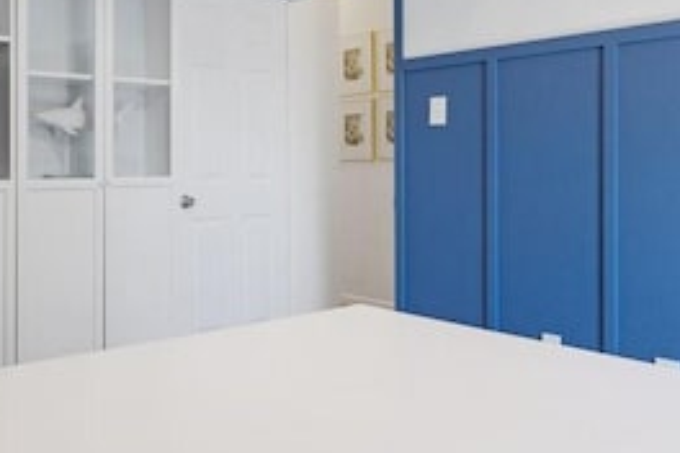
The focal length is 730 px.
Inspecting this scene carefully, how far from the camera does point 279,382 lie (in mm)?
1116

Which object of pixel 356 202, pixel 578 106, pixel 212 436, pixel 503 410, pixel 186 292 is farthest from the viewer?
pixel 356 202

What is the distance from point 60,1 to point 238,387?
8.88ft

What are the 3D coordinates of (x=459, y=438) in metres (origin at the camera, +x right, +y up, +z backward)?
(0.13, -0.24, -0.93)

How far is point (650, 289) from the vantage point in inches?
121

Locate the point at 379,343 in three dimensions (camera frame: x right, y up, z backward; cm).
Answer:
(6, -20, -140)

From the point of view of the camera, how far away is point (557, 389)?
1.17m

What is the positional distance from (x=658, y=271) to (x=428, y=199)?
1039 millimetres

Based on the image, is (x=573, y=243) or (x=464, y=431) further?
(x=573, y=243)

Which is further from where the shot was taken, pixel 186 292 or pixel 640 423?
pixel 186 292

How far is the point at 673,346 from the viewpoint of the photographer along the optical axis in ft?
9.95

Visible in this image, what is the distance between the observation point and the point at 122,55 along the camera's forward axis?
3.45 m

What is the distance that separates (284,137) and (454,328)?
2890 millimetres

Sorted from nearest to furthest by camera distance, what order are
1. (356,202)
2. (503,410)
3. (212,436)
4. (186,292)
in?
(212,436), (503,410), (186,292), (356,202)

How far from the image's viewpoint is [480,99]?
3.46 m

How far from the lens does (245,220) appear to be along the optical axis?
13.5ft

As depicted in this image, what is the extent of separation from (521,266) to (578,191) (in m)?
0.41

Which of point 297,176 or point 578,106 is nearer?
point 578,106

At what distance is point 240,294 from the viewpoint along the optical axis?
4112 millimetres

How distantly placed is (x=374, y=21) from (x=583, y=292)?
278 cm

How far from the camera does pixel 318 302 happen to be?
4.69m

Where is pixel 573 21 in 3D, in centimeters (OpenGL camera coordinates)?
(91, 85, -316)

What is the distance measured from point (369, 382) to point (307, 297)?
3.47 metres
